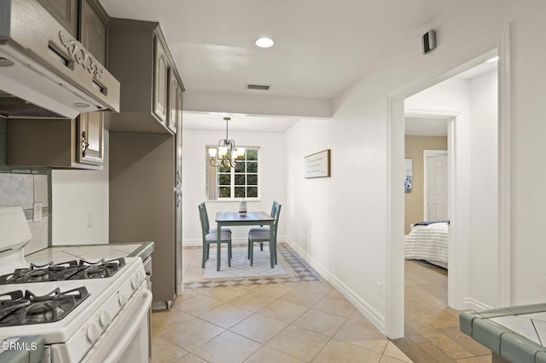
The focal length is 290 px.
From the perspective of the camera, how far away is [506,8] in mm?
1422

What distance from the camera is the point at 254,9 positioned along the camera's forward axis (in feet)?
6.00

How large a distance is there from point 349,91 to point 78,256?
9.65ft

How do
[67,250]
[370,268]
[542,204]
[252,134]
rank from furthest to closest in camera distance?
[252,134] > [370,268] > [67,250] > [542,204]

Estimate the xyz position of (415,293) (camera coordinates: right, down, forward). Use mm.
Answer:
(1694, 1330, 3400)

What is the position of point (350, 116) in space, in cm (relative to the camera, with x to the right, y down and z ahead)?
(87, -74, 324)

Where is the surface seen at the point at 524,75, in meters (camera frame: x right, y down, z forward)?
(1.17, -0.49, 1.33)

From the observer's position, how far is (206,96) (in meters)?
3.43

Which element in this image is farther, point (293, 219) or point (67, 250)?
point (293, 219)

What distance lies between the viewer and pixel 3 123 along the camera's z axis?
1.48 m

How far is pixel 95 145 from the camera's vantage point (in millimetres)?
1769

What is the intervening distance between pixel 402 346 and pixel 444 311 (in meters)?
0.93

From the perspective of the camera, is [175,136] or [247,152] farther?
[247,152]

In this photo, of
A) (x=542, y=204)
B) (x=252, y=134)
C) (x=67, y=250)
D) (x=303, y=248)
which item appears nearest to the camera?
(x=542, y=204)

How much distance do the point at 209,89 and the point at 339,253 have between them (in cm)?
250

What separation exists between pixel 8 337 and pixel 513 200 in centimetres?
196

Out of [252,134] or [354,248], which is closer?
[354,248]

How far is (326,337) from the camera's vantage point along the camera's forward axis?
2.43m

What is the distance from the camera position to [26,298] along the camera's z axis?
0.97 metres

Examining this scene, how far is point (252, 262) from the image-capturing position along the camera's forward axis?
4.62 meters

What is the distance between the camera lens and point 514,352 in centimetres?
81

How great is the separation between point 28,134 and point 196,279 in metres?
2.85

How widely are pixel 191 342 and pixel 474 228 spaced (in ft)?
9.44
